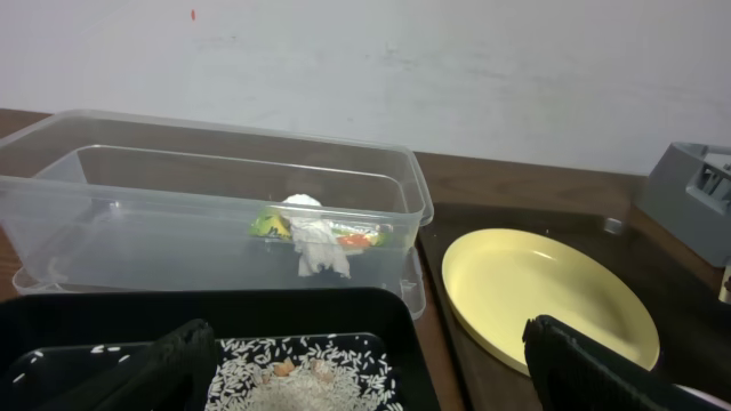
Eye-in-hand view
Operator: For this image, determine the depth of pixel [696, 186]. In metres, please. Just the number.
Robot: 0.475
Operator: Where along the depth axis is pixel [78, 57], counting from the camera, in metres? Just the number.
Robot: 0.512
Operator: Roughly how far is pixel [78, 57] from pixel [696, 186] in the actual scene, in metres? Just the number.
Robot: 0.850
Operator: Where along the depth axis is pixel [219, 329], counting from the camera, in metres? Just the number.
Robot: 0.262
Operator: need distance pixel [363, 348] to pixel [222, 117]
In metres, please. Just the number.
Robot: 0.438
